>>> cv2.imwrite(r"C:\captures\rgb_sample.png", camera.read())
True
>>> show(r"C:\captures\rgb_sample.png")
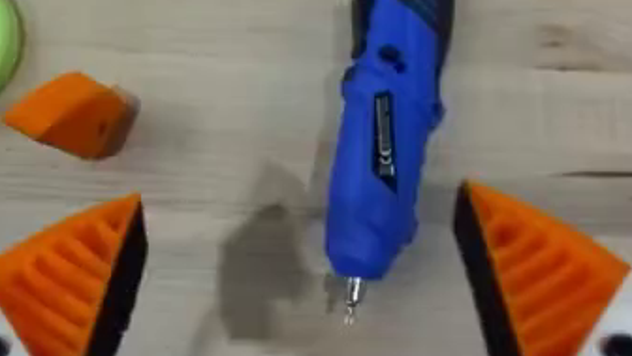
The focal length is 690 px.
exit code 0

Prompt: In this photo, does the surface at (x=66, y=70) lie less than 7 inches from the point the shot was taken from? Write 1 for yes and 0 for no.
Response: 0

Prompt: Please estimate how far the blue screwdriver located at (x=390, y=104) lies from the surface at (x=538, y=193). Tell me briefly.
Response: It comes to 4.2 inches.

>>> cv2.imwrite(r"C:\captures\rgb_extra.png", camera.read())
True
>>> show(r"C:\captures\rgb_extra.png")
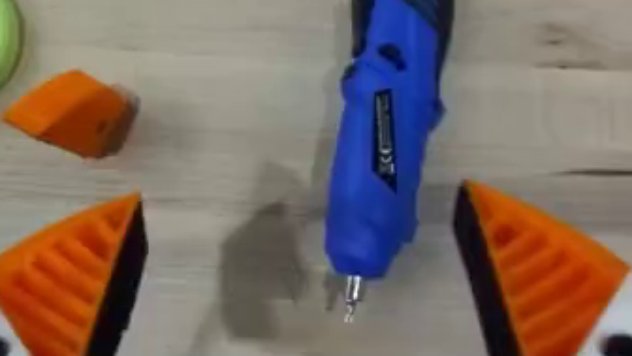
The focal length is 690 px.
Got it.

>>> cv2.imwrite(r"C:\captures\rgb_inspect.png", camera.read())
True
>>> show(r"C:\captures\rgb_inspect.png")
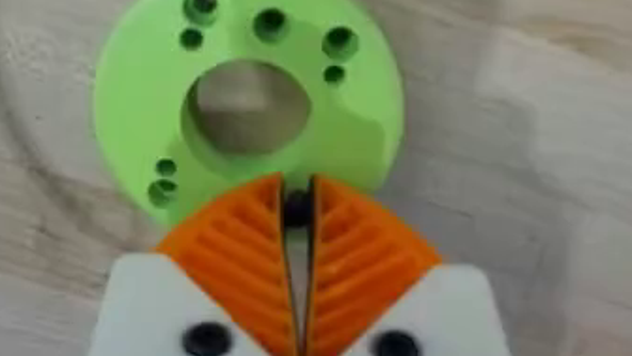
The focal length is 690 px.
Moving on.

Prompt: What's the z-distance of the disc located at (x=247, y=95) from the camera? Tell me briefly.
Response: I'd say 8.3 inches.

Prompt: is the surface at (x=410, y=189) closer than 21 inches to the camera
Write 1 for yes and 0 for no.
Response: 1

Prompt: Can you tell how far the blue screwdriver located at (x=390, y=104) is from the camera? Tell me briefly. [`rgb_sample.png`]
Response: Approximately 13.9 inches.

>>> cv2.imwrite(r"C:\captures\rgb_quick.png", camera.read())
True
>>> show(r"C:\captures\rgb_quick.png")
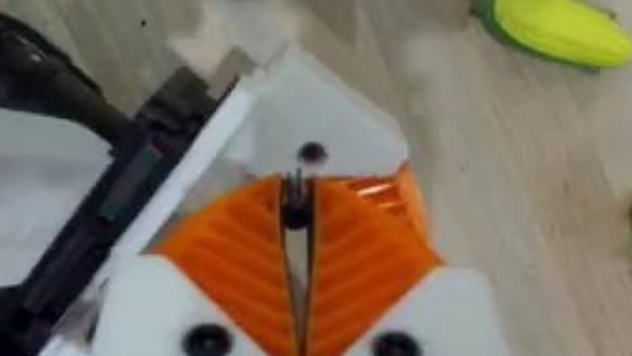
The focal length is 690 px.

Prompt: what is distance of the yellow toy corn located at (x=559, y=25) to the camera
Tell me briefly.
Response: Depth: 14.5 inches.

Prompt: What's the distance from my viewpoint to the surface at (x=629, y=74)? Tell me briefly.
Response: 15.9 inches from the camera.

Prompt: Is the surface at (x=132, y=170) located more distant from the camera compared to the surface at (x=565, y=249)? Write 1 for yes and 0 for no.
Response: 0

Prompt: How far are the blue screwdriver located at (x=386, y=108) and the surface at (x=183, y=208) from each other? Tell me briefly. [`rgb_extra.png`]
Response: Straight line: 5.1 inches.

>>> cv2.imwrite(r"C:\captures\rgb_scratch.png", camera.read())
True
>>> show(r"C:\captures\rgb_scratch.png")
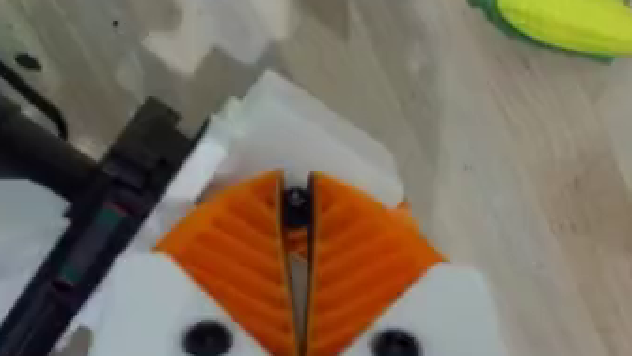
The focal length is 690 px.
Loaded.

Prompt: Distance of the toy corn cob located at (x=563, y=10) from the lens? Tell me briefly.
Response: About 13.2 inches.

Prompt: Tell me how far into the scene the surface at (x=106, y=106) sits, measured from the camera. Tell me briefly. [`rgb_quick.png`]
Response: Around 9.3 inches.

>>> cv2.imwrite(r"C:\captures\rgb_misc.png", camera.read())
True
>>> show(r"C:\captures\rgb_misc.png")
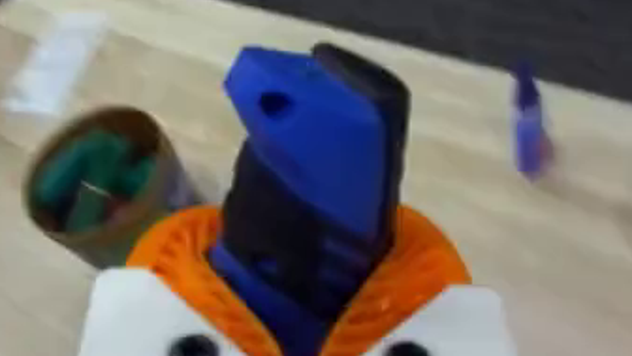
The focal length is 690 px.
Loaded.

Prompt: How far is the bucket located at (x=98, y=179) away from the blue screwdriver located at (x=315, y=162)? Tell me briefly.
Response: Roughly 19.5 inches.

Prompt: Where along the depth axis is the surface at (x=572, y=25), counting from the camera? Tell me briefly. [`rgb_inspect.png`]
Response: Roughly 8.1 inches.

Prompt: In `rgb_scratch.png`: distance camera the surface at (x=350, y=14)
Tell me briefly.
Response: 14.3 inches or so.

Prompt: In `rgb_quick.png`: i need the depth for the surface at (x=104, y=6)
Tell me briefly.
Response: About 15.4 inches.

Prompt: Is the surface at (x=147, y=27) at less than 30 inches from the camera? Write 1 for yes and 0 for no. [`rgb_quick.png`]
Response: 1

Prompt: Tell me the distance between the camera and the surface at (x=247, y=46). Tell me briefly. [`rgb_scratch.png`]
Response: Maybe 14.5 inches.

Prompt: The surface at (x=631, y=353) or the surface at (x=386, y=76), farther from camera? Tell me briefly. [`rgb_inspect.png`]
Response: The surface at (x=631, y=353) is further.

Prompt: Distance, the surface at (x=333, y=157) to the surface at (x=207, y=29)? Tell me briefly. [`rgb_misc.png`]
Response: Just about 26.9 inches.

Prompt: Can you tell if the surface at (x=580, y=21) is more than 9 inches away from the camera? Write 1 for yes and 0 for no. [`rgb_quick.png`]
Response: 1

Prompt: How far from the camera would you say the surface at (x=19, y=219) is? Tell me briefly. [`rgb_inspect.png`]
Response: The depth is 9.0 inches.

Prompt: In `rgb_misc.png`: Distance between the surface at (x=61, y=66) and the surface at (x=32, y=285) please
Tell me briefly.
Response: approx 12.4 inches

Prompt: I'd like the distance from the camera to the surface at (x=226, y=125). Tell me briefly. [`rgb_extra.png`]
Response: Around 15.5 inches.

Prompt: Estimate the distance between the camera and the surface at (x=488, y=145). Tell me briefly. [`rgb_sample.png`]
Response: The camera is 15.6 inches from the surface at (x=488, y=145).

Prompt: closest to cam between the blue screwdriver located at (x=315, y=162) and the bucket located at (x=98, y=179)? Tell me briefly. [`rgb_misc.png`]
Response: Should be the blue screwdriver.

